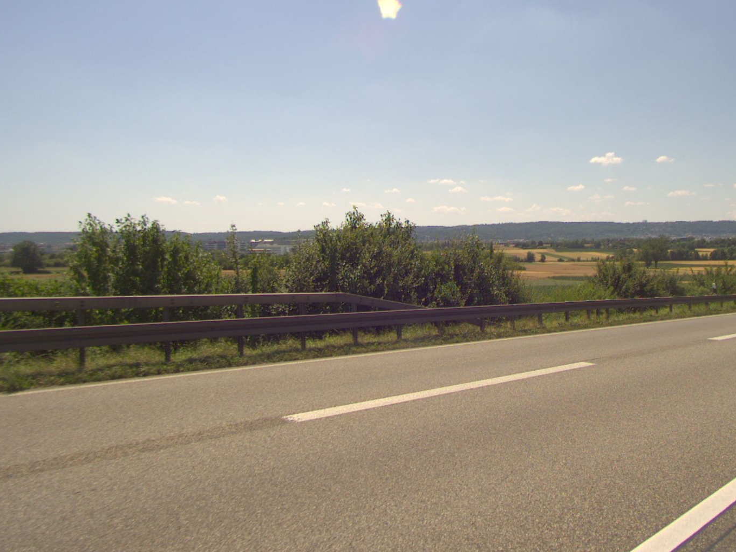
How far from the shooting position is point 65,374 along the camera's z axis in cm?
808

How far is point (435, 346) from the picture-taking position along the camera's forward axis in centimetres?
1152

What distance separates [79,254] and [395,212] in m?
9.99

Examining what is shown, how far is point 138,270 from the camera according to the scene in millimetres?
12582

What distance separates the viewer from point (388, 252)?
16.0 m

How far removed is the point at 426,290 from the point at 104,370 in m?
11.7

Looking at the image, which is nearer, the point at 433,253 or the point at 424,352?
the point at 424,352

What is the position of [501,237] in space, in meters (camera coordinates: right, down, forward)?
(5.24, -1.45, 20.73)

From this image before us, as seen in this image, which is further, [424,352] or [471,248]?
[471,248]

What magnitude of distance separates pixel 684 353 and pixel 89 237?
13.2 m

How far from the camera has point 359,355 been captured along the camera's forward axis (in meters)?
10.3

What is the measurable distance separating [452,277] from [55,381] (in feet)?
43.5

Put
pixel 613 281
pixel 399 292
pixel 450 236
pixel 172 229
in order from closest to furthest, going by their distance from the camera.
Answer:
pixel 172 229, pixel 399 292, pixel 450 236, pixel 613 281

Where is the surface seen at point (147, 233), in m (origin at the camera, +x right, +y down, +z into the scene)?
(-5.28, -0.97, 13.23)

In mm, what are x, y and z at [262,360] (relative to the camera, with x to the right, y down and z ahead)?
(-1872, 1446, 9750)

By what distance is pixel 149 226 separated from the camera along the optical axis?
12.8 m

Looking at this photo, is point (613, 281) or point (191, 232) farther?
point (613, 281)

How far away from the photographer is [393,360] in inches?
383

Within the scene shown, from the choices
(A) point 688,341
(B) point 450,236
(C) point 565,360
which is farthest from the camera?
(B) point 450,236

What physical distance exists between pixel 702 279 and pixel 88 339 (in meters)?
39.6

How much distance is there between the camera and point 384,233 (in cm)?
1778

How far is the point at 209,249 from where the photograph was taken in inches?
576

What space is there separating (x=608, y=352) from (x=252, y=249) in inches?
338
